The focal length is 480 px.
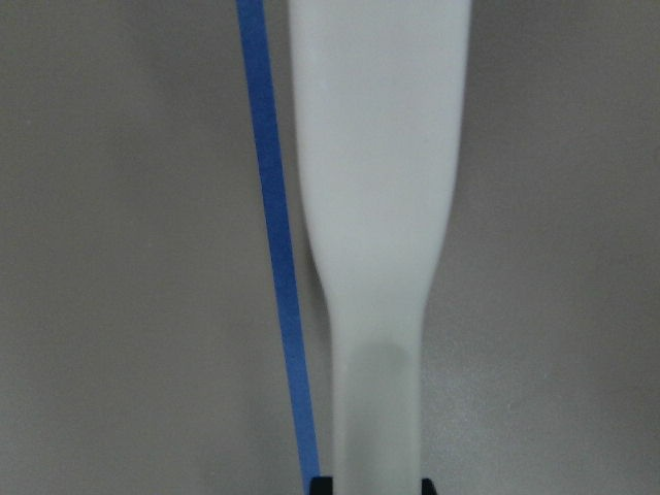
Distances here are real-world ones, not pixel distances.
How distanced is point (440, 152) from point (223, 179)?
4.02 inches

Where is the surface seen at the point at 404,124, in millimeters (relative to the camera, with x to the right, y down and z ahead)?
(19, -31, 123)

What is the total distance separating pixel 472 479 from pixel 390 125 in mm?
208

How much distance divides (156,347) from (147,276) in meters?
0.037

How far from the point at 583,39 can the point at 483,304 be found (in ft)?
0.367

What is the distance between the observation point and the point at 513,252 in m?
0.204

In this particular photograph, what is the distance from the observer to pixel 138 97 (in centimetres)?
18.8

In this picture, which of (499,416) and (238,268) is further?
(499,416)

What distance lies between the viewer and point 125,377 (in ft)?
0.781

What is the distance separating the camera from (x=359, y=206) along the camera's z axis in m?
0.125

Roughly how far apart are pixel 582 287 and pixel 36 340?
257mm

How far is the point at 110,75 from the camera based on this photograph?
0.611 ft

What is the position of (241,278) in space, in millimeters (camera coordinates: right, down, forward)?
(-40, 15, 215)

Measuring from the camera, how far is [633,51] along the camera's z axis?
17.4 cm

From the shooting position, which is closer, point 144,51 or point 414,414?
point 414,414

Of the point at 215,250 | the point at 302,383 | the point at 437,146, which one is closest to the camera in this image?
the point at 437,146

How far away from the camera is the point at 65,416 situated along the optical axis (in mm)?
249

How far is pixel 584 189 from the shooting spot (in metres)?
0.193

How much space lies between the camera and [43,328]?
0.755 ft

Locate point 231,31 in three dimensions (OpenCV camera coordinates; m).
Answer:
(-0.037, -0.080, 0.178)

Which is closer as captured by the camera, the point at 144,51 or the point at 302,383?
the point at 144,51

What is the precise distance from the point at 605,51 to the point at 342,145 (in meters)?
0.119

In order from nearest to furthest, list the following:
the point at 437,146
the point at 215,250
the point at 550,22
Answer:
the point at 437,146 → the point at 550,22 → the point at 215,250
